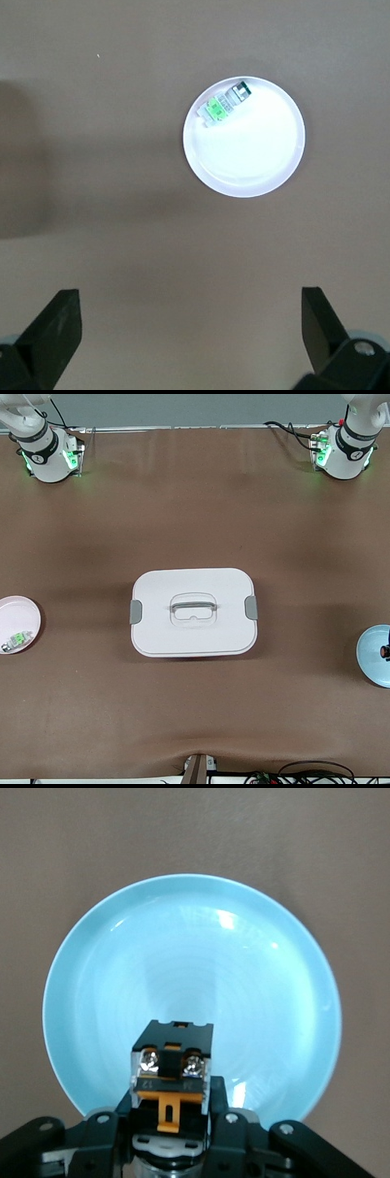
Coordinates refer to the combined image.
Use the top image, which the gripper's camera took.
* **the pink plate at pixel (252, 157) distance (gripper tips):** 433mm
